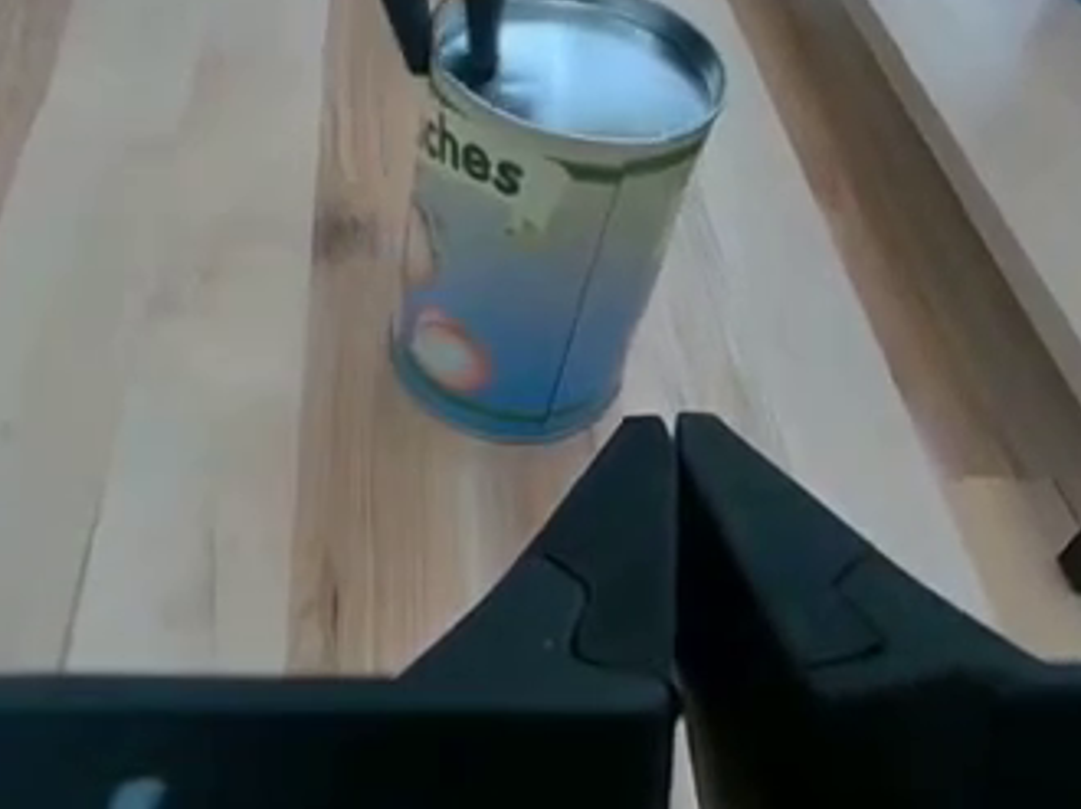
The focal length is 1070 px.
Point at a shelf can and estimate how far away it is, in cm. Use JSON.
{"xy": [555, 152], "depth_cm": 22.3}
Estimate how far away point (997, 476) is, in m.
0.305
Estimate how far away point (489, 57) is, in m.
0.231
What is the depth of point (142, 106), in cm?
34.8
